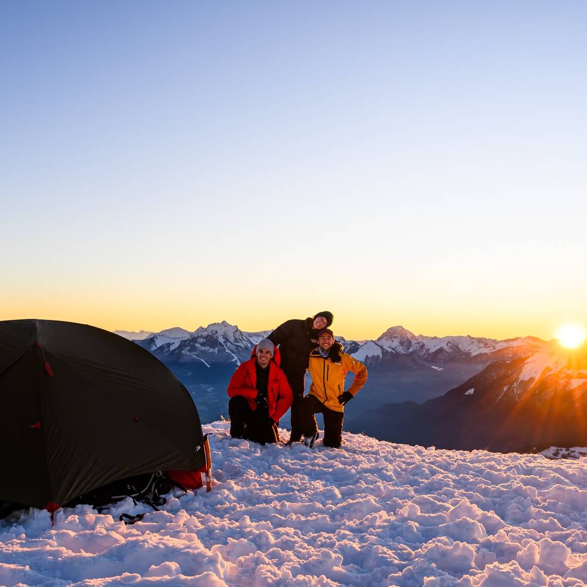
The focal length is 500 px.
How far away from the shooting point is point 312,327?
1113cm

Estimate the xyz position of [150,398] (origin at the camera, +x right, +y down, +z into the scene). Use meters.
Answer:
(-1.99, 1.47, 6.94)

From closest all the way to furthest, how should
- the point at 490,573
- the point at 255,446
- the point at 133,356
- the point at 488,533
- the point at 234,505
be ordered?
the point at 490,573 → the point at 488,533 → the point at 234,505 → the point at 133,356 → the point at 255,446

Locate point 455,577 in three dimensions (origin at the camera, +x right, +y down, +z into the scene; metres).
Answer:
(1.30, 2.29, 4.00)

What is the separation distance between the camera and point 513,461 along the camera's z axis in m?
8.65

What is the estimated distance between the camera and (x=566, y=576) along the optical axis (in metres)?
4.02

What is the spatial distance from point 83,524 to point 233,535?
5.09 ft

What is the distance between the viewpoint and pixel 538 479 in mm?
7042

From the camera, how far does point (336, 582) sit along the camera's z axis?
13.6ft

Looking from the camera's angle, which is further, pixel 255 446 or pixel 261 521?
pixel 255 446

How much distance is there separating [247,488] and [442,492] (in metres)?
2.64

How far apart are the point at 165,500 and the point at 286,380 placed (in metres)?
4.31

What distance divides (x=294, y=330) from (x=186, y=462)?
492 centimetres

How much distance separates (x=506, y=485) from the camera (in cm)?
678

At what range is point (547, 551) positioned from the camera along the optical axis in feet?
14.2

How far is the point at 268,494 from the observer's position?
6.77m

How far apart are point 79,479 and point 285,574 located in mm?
2861

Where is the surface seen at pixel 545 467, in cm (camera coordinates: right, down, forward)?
(393, 274, 783)

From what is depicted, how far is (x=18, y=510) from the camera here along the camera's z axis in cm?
556

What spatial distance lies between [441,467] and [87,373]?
18.7 feet

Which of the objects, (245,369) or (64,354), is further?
(245,369)

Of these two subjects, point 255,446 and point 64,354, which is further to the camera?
point 255,446

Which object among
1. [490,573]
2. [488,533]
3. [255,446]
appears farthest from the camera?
[255,446]
